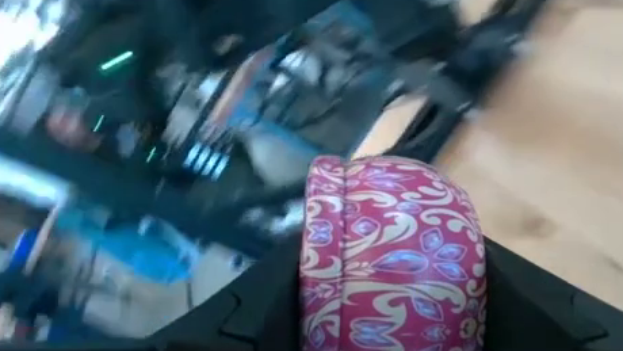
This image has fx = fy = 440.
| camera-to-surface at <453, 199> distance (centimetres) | 9.3 |
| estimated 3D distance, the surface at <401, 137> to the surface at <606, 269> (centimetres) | 35.8 |
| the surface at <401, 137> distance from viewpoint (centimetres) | 66.7 |
